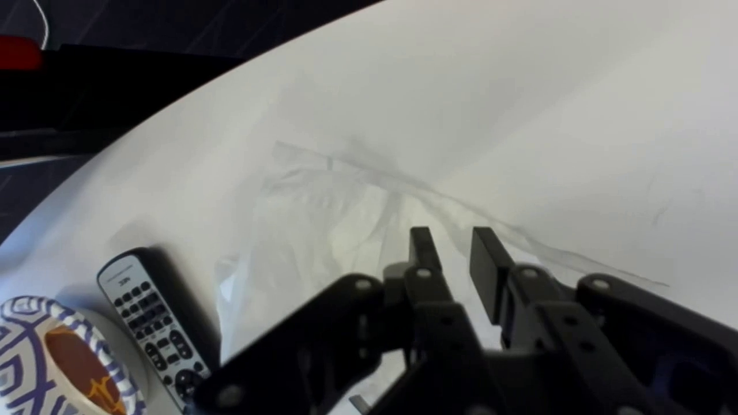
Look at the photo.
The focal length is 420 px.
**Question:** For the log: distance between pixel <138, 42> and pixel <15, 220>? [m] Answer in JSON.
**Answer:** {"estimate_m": 0.908}

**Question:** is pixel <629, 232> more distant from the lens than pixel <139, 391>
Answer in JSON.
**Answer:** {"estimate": false}

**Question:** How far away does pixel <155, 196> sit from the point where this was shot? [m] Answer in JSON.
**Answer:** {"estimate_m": 0.277}

